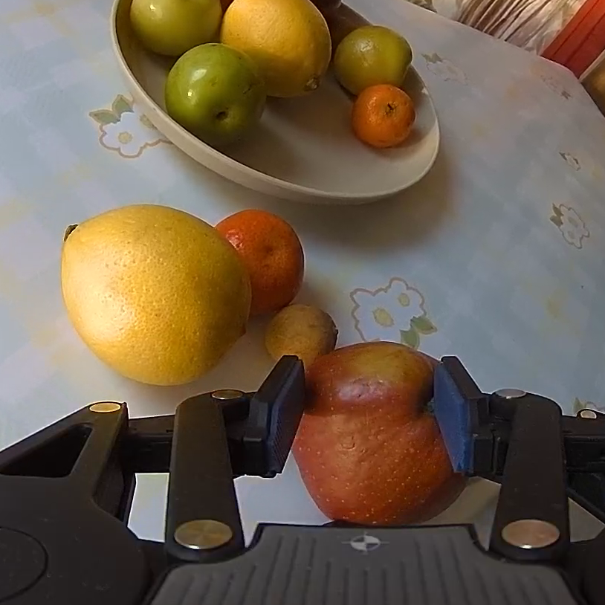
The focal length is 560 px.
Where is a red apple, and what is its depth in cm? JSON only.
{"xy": [369, 449], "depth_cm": 14.8}
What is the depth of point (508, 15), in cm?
68.3
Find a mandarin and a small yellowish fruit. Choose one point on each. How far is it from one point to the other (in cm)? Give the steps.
Mandarin: pixel (264, 260), depth ~ 20.0 cm
Small yellowish fruit: pixel (300, 331), depth ~ 19.7 cm
Offset across the image ~ 2.9 cm
Depth offset = 20.0 - 19.7 = 0.3 cm
Total distance = sqrt(offset across the image**2 + depth offset**2) = sqrt(2.9**2 + 0.3**2) = 2.9 cm
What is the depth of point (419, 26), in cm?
47.7
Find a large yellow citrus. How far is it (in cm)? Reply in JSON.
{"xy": [153, 292], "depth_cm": 14.5}
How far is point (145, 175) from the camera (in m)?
0.228
